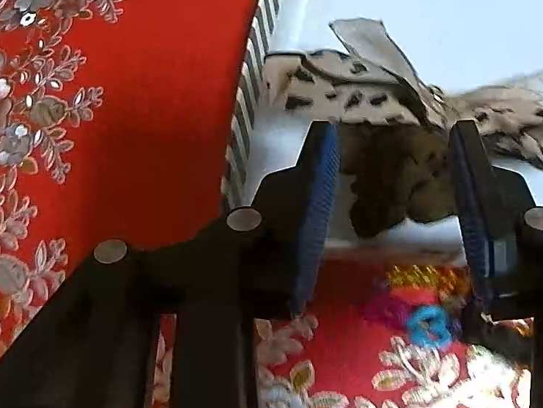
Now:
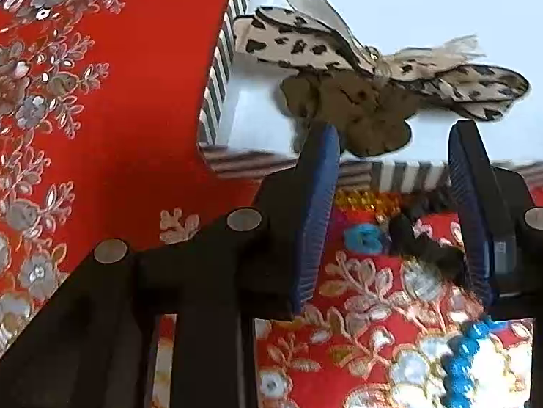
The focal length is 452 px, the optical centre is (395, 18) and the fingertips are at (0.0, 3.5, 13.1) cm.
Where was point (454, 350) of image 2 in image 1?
out of view
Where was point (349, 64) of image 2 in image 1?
[415, 117]
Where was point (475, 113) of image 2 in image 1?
out of view
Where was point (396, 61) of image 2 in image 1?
[468, 107]
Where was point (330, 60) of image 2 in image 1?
[392, 113]
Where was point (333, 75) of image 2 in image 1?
[397, 132]
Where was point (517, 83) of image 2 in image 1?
out of view
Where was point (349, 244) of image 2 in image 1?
[411, 334]
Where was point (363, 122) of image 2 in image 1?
[430, 185]
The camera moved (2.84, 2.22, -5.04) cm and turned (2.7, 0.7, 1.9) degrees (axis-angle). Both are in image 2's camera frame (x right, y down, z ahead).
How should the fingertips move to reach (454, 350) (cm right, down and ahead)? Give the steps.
In image 1: out of view, so can't triangulate
Depth by eye ≈ 15.5 cm
Right of the camera ≈ 2.5 cm
Down from the camera ≈ 14.3 cm
From the fingertips = (right, down, depth) - fingertips = (2.5, 14.3, 15.5) - (0.0, 3.5, 13.1) = (2.5, 10.8, 2.4) cm
Would the fingertips close on that exact spot? no
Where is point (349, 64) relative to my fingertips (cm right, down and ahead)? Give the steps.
In image 1: (415, 117)
Lens distortion: small
Without the rotation = (415, 117) rotated by (-2.7, -0.7, -1.9) degrees = (413, 139)
Parallax in y = 139 - 64 = 75 px
Pixels from centre = 139 - 18 = 121 px
Depth = (focal length · move down - pixels from centre · move ahead) / parallax = (452 · 2.22 - 121 · (-5.04)) / 75 = (1003.44 - (-609.84)) / 75 = 1613.28 / 75 = 21.5 cm
Right of the camera = (x - centre x) · depth / focal length = (349 - 395) · 21.5 / 452 = -2.2 cm
Down from the camera = (y - centre y) · depth / focal length = (64 - 18) · 21.5 / 452 = 2.2 cm
From the fingertips = (right, down, depth) - fingertips = (-2.2, 2.2, 21.5) - (0.0, 3.5, 13.1) = (-2.2, -1.3, 8.4) cm
Would the fingertips close on that exact spot? no
